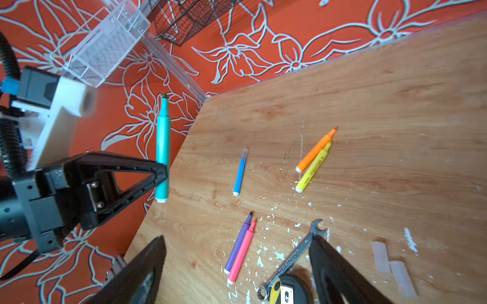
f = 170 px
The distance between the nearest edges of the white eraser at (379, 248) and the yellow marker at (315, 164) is 13 cm.
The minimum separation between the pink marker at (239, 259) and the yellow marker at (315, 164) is 11 cm.
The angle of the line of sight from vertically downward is 48°.
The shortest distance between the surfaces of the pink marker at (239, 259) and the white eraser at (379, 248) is 20 cm.
